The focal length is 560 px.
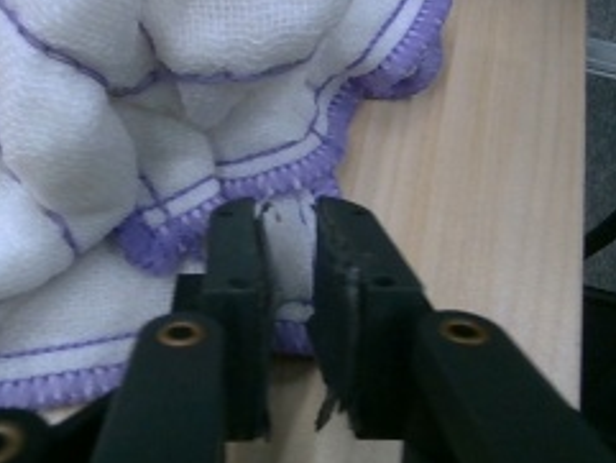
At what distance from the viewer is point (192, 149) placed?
112 mm

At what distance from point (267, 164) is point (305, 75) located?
0.084 ft

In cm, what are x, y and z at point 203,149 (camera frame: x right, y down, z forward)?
(-2.2, -1.7, 11.2)

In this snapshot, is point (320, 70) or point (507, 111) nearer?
point (320, 70)

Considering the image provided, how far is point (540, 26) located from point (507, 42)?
0.013 meters

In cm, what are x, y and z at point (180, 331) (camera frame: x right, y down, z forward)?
(-1.6, 1.2, 6.7)

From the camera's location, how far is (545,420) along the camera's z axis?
55 mm

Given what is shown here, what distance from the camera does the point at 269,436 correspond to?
3.98 inches

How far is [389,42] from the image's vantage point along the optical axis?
0.129 m

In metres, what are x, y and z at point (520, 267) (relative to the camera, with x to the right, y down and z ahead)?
(0.046, 0.008, 0.127)

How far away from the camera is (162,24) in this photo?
0.090 m

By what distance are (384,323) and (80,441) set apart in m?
0.038

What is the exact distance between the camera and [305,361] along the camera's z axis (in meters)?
0.096

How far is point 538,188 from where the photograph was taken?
0.138 metres

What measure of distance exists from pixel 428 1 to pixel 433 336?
0.097m

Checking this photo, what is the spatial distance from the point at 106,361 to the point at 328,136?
0.069 metres

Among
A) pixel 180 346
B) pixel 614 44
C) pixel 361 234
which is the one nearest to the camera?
pixel 180 346

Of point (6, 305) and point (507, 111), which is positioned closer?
point (6, 305)

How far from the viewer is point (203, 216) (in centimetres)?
10.0

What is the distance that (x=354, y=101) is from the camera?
139 mm

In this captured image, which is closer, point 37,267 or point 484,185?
point 37,267

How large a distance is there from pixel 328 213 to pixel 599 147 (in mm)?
1264

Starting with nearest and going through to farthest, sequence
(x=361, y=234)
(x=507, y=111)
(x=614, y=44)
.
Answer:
(x=361, y=234)
(x=507, y=111)
(x=614, y=44)
